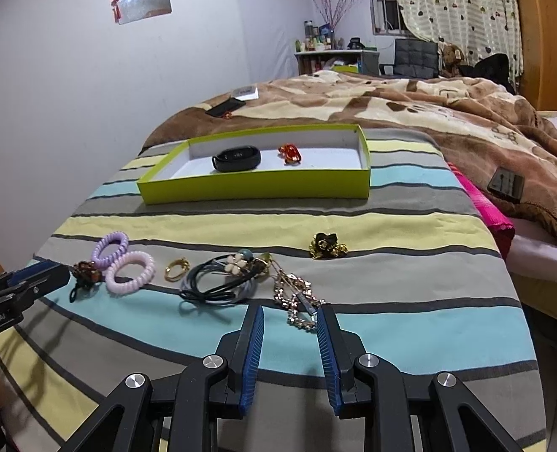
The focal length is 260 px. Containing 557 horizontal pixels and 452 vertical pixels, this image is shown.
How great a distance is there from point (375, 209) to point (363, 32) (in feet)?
9.234

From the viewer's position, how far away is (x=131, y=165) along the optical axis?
18.63 inches

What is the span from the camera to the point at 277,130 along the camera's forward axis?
0.374 meters

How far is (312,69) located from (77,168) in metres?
2.308

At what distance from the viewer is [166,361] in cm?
13.8

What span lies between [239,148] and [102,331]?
0.939 ft

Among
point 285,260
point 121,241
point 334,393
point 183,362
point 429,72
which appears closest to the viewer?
point 334,393

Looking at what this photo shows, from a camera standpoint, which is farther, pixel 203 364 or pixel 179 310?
pixel 179 310

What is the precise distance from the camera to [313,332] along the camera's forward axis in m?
0.145

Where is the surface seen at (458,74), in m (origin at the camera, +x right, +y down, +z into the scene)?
(1.453, -1.302, 1.486)

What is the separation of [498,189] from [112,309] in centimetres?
60.8

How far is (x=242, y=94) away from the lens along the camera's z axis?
3.291 feet

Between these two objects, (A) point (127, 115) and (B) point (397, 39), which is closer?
(A) point (127, 115)

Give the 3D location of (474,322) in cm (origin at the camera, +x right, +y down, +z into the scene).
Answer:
(12.6, 5.9, 12.3)

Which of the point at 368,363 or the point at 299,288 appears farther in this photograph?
the point at 299,288

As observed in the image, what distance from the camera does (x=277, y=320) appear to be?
0.155 metres

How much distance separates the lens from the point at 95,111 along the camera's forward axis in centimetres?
113.0

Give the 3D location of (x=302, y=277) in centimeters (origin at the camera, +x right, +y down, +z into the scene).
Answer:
(1.7, 3.6, 18.0)

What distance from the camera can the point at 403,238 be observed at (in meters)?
0.193

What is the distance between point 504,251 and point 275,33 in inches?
99.13

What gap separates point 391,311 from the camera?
145 millimetres

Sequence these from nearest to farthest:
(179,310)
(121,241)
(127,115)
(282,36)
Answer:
(179,310)
(121,241)
(127,115)
(282,36)

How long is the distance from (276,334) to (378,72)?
271.0 cm
